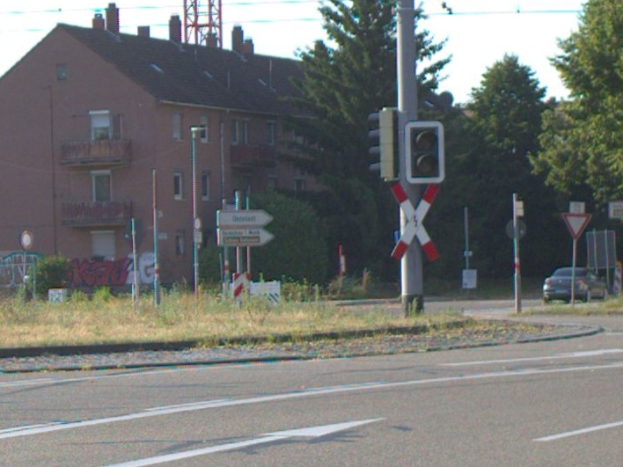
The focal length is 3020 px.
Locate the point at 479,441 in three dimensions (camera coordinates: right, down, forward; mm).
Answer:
(1223, 1515, 22194)

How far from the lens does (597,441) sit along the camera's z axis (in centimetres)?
2205

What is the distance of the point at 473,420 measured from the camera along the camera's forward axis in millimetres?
24176

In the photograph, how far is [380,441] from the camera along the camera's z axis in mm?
22283

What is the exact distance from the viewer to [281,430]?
23.2 meters

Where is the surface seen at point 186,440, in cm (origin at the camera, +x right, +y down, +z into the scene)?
(-94, 154, 2251)

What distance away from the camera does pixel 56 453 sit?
842 inches

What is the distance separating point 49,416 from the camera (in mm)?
25276

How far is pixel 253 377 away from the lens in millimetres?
30866

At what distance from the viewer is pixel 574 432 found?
902 inches

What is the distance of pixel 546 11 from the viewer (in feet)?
178

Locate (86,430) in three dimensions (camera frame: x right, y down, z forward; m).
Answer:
(-1.76, 1.54, 23.57)
